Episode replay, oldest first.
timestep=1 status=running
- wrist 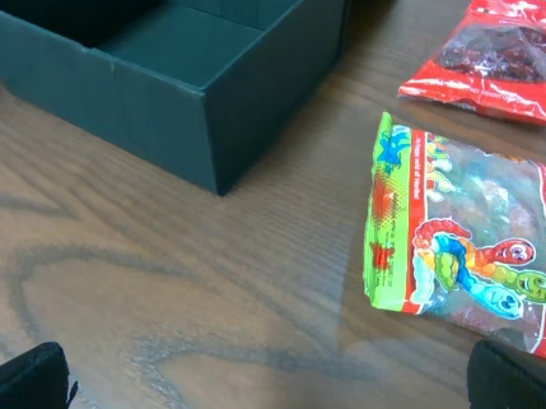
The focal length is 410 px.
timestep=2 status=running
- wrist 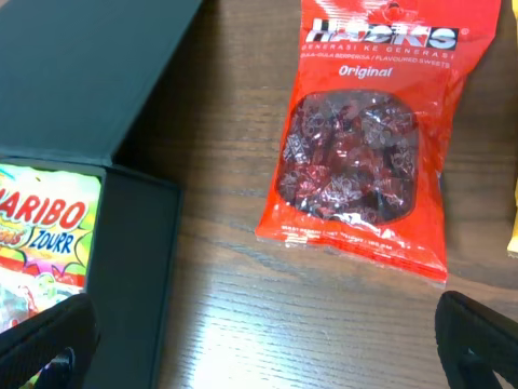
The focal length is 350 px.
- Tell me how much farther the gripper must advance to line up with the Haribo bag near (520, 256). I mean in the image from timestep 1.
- 11.4 cm
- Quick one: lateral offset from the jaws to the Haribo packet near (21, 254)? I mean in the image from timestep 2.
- 17.6 cm to the left
